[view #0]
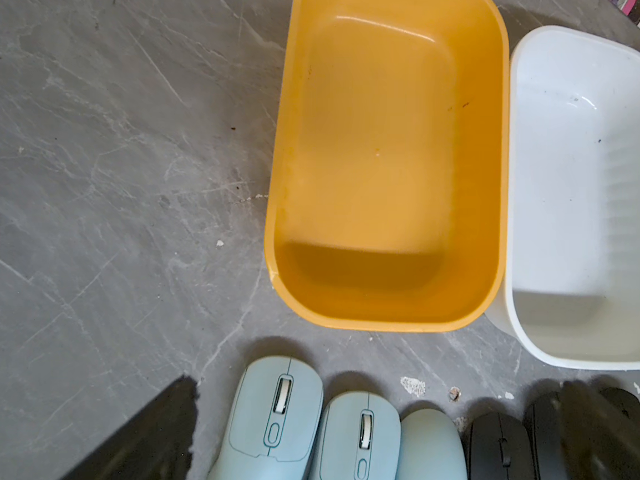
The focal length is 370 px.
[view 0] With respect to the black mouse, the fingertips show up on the left side of the frame.
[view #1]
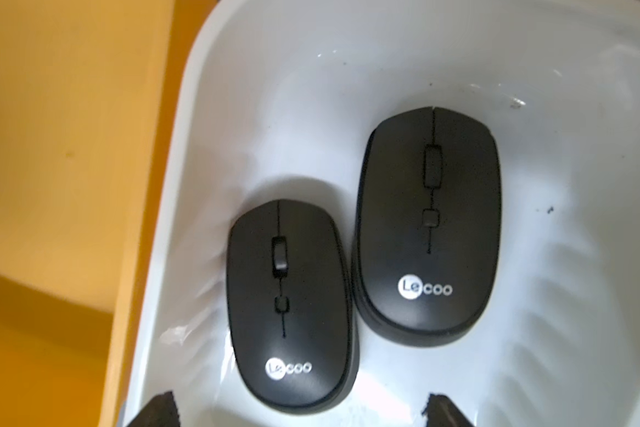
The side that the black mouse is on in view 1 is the right.
